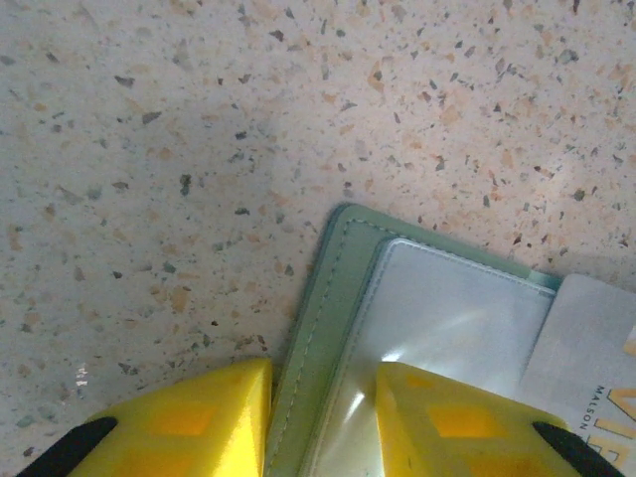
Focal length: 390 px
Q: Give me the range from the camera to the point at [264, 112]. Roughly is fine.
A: 3 in
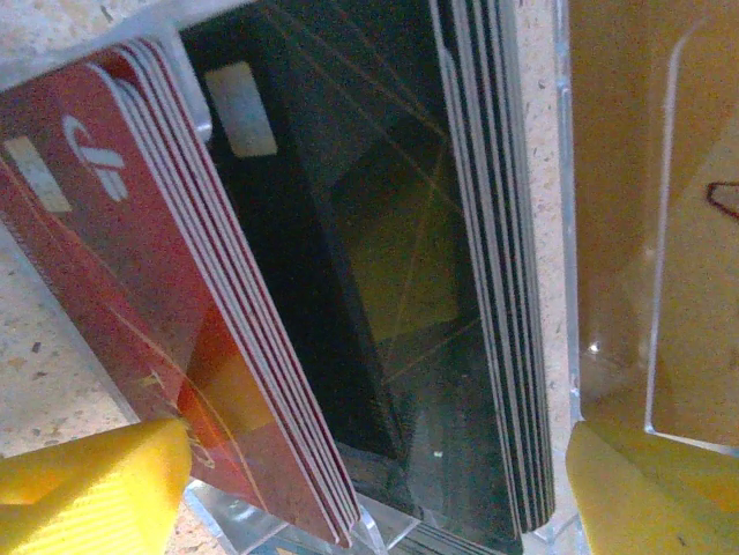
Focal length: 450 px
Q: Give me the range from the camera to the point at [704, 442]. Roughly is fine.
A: 3 in
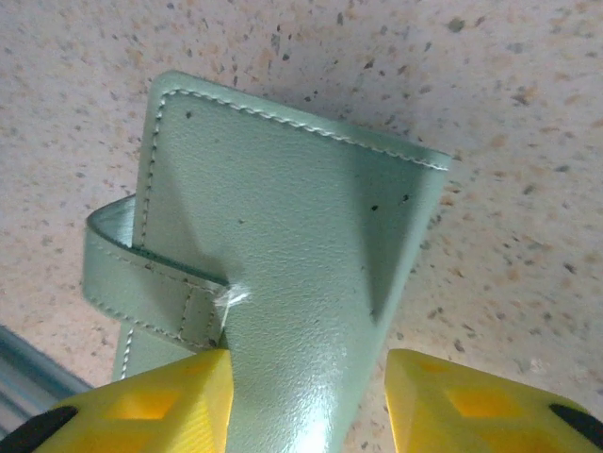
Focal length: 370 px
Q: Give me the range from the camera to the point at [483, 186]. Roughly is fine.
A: 4 in
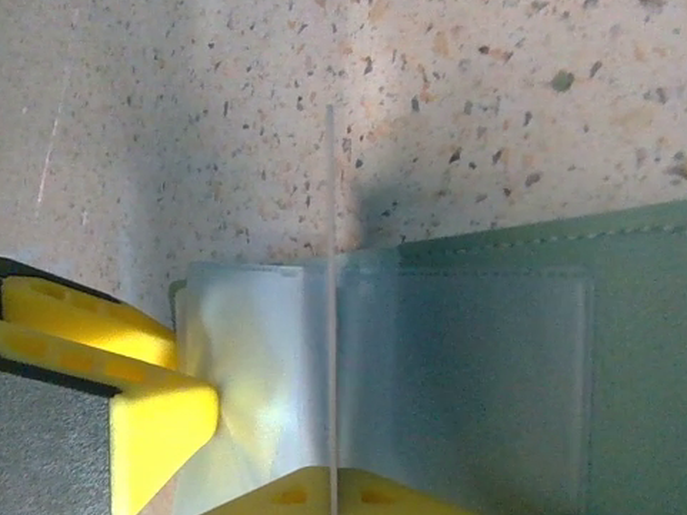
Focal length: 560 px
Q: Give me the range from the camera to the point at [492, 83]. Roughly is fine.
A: 4 in
